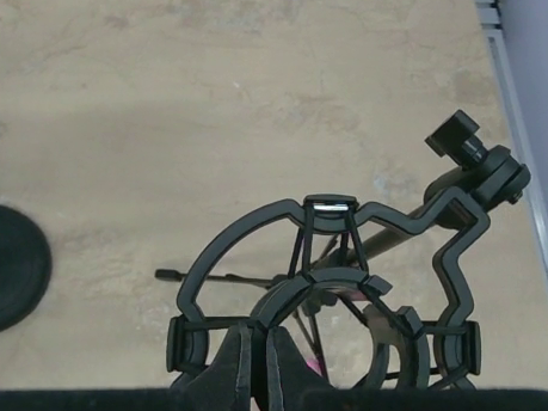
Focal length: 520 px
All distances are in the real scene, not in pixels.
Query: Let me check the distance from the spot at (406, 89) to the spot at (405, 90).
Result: 0.2 cm
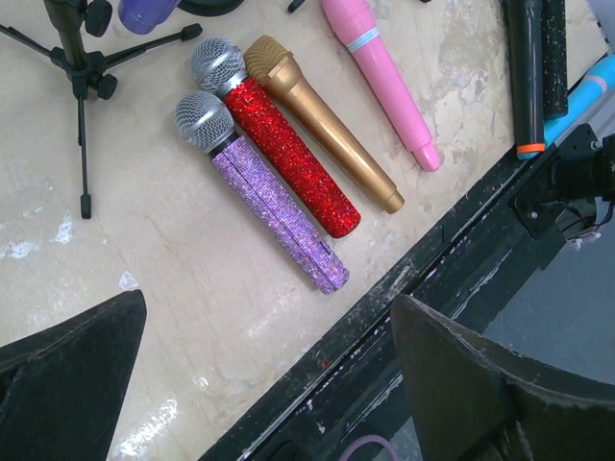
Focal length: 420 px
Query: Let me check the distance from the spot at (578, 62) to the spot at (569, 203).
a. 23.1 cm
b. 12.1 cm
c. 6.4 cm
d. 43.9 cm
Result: a
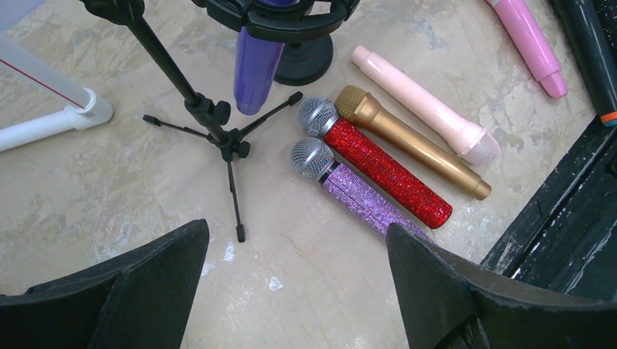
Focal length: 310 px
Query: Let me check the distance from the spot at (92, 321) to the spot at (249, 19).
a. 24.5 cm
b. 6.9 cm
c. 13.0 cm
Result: c
